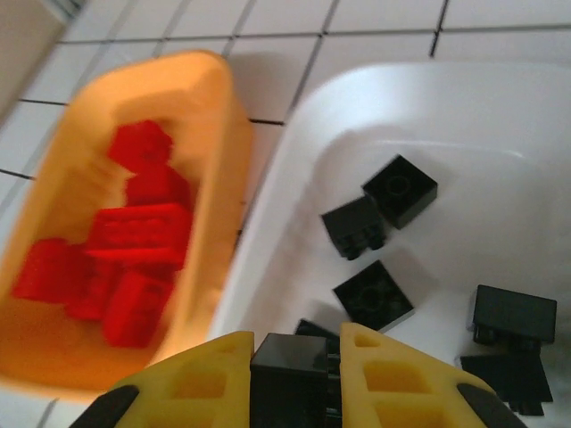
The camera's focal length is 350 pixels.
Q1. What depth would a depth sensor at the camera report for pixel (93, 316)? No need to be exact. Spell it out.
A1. twenty-six centimetres

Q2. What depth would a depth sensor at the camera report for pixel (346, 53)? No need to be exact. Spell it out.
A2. thirty centimetres

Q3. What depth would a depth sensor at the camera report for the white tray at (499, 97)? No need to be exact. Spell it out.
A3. nineteen centimetres

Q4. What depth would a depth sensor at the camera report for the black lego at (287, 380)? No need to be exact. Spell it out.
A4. seven centimetres

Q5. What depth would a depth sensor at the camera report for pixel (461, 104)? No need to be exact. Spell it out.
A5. twenty-one centimetres

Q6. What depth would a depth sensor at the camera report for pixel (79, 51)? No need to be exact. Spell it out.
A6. forty-six centimetres

